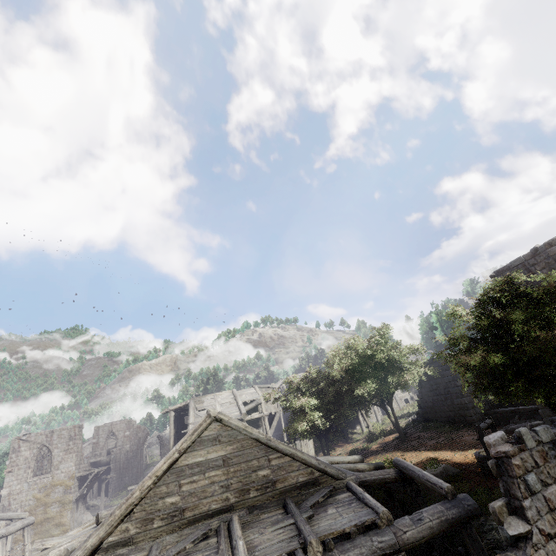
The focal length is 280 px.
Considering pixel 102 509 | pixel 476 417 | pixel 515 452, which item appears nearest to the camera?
pixel 515 452

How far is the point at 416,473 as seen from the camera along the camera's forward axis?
31.8ft

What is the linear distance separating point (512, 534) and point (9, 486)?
4173cm

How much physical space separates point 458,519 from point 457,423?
54.6 ft

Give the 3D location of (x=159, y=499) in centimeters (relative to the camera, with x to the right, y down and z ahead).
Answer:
(-376, 701, 882)

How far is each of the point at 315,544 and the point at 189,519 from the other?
13.5 ft

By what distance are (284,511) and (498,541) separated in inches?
272

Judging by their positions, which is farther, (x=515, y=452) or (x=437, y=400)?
(x=437, y=400)

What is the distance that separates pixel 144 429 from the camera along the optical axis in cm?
5322

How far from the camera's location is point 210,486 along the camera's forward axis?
9203 millimetres

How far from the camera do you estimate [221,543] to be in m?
7.68

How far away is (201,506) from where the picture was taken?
8930 millimetres

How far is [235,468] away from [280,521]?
2.09 meters

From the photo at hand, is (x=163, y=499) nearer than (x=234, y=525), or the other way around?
(x=234, y=525)

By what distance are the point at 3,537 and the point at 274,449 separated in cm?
2297

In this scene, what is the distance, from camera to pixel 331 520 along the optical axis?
809cm

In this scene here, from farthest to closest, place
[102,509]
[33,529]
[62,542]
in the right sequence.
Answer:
1. [102,509]
2. [33,529]
3. [62,542]

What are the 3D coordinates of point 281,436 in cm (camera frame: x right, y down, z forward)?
(73, 2962, 5194)

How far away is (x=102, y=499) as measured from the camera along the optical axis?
3456 cm

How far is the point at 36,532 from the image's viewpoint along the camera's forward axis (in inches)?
1061

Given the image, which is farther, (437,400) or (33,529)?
(33,529)

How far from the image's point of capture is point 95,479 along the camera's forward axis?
3234 cm

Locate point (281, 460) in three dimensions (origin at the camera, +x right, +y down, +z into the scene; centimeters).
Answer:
(14, 649, 991)
